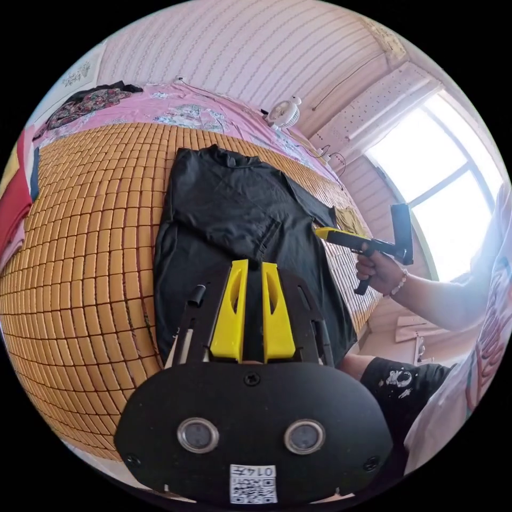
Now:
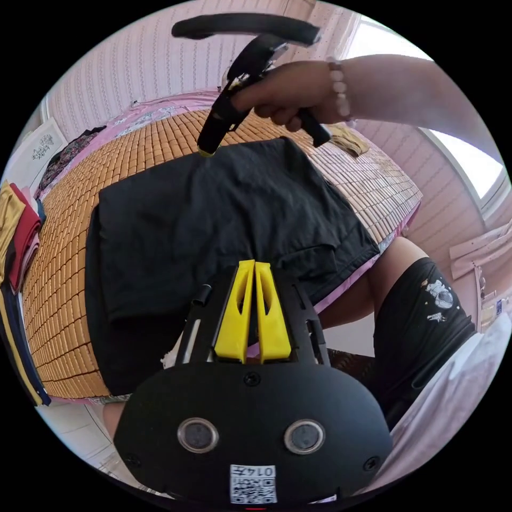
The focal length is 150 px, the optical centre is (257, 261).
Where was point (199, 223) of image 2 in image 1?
hidden
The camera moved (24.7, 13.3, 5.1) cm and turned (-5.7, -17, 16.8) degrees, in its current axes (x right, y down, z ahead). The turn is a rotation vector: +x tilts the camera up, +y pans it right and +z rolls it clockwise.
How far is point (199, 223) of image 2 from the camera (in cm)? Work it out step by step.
In image 1: hidden, so can't triangulate
Estimated depth ~ 20.8 cm
